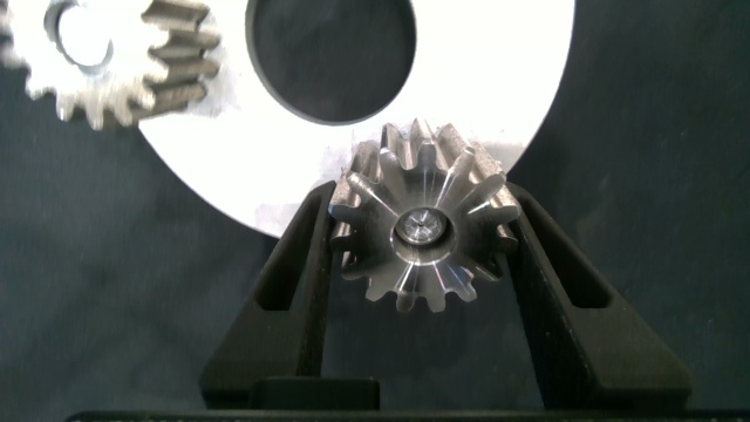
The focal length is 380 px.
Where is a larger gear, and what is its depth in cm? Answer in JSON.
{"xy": [423, 209], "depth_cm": 10.1}
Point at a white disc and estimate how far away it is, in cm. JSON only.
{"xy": [251, 154], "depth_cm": 12.8}
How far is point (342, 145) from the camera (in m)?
0.126
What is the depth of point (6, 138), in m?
0.136
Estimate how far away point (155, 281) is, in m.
0.157
